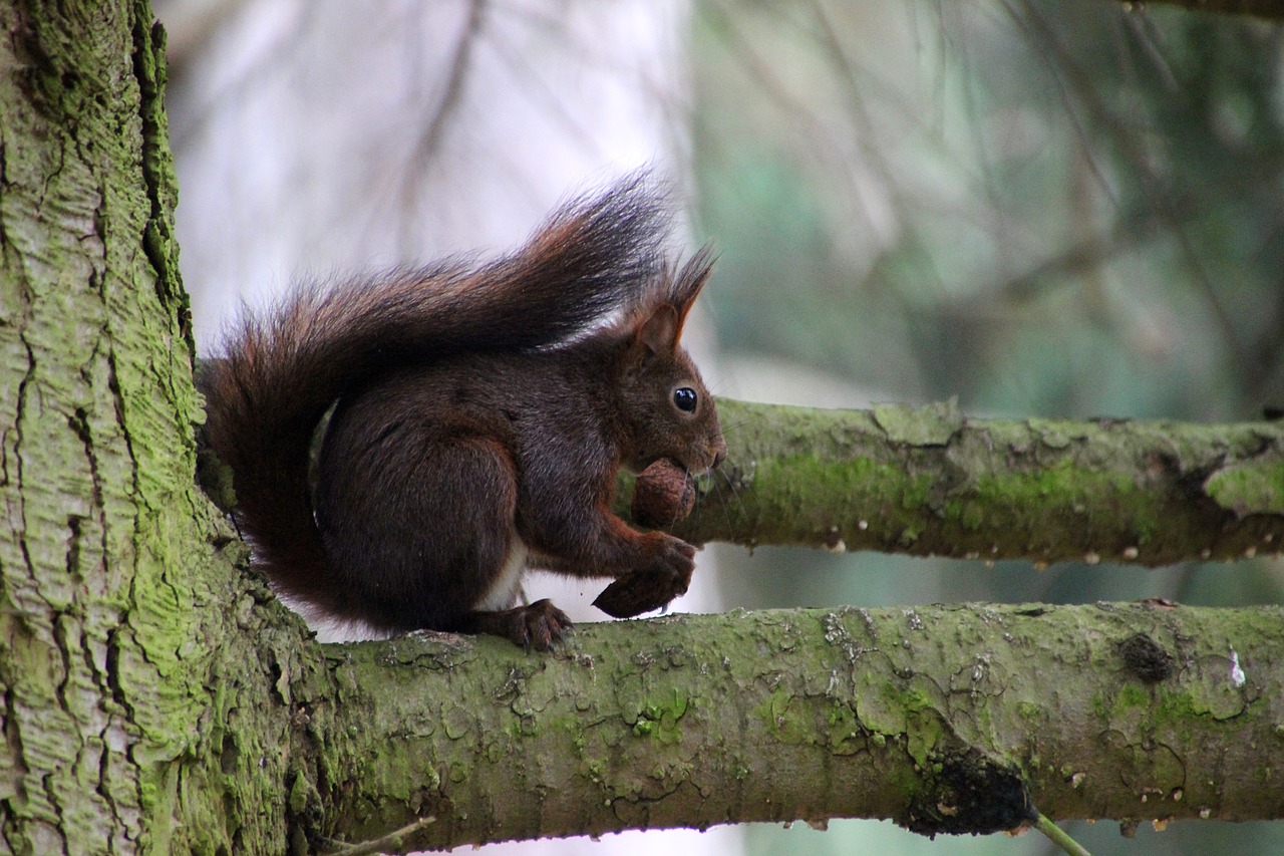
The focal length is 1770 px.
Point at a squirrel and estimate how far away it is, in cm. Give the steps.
Position in the image: (471, 426)
Edge pixels: (237, 520), (710, 269)
Apparent size = sqrt((710 - 237)^2 + (520 - 269)^2) = 535 px
Actual size ≈ 18.5 cm
Depth = focal length * actual size / apparent size = 1770 * 18.5 / 535 = 61.2 cm
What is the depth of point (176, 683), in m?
0.471
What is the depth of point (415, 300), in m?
0.608
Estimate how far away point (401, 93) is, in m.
0.885
